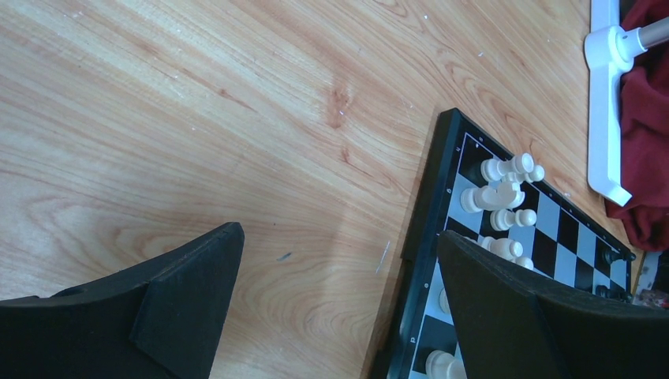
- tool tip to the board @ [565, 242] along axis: 7.4 cm
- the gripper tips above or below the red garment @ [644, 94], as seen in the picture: below
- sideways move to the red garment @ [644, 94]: right: 31.7 cm
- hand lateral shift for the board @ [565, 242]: right: 19.1 cm
